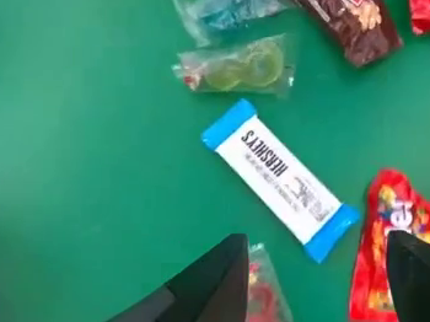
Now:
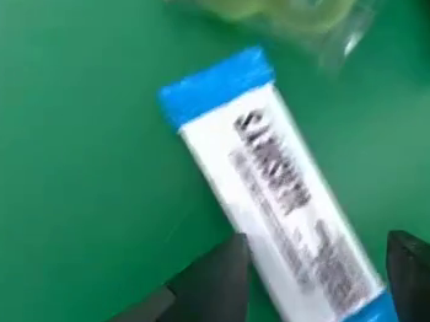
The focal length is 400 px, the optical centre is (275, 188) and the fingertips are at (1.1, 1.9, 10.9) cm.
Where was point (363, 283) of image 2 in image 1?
[328, 202]
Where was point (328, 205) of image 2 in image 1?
[299, 166]
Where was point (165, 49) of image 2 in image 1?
[199, 114]
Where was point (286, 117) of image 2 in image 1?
[266, 129]
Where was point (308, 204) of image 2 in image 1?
[288, 169]
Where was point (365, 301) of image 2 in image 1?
[332, 213]
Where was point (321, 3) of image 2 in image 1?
[267, 69]
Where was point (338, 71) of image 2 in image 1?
[288, 97]
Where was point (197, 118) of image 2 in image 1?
[222, 142]
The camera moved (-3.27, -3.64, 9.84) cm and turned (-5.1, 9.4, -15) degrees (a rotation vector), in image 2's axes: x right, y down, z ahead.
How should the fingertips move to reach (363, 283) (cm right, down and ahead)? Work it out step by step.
Same point in image 1: (328, 202)
Lens distortion: small
With the camera's turn undone = (328, 202) rotated by (5.1, -9.4, 15) degrees = (262, 171)
Disparity in y = 171 − 283 = -112 px
Pixels from centre = 171 − 188 = -17 px
Depth = (focal length × move down − pixels from centre × move ahead) ÷ disparity = (400 × (-3.64) − (-17) × 9.84) ÷ (-112) = (-1456 − (-167.28)) ÷ (-112) = -1288.72 ÷ (-112) = 11.5 cm
Right of the camera = (x − centre x) × depth ÷ focal length = (363 − 275) × 11.5 ÷ 400 = 2.5 cm
Down from the camera = (y − centre y) × depth ÷ focal length = (283 − 188) × 11.5 ÷ 400 = 2.7 cm
Offset = (right, down, depth) − fingertips = (2.5, 2.7, 11.5) − (1.1, 1.9, 10.9) = (1.4, 0.8, 0.6) cm
Would closing now pinch that exact spot? maybe
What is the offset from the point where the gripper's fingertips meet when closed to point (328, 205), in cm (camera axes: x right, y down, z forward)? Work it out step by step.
Same point in image 1: (299, 166)
Lens distortion: small
With the camera's turn undone = (299, 166) rotated by (5.1, -9.4, 15) degrees = (243, 129)
Disparity in x = 243 − 328 = -85 px
Pixels from centre = 243 − 275 = -32 px
Depth = (focal length × move right − pixels from centre × move ahead) ÷ disparity = (400 × (-3.27) − (-32) × 9.84) ÷ (-85) = (-1308 − (-314.88)) ÷ (-85) = -993.12 ÷ (-85) = 11.7 cm
Right of the camera = (x − centre x) × depth ÷ focal length = (328 − 275) × 11.7 ÷ 400 = 1.6 cm
Down from the camera = (y − centre y) × depth ÷ focal length = (205 − 188) × 11.7 ÷ 400 = 0.5 cm
Offset = (right, down, depth) − fingertips = (1.6, 0.5, 11.7) − (1.1, 1.9, 10.9) = (0.5, -1.4, 0.8) cm
Would closing now pinch that exact spot? maybe
